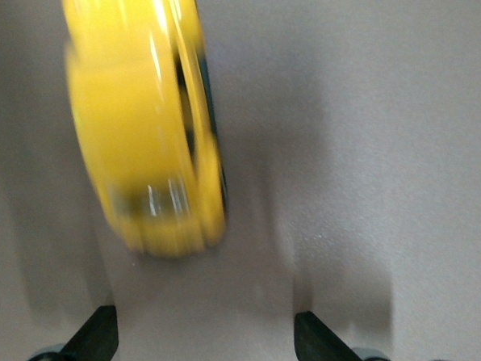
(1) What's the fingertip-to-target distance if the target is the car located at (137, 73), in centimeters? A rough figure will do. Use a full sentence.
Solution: The gap from the gripper tips to the car located at (137, 73) is around 12cm.
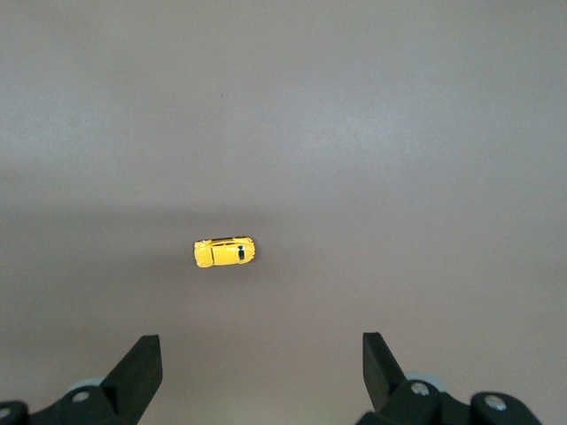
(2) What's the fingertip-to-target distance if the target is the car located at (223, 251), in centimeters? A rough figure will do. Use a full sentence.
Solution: The gap from the gripper tips to the car located at (223, 251) is around 44cm.
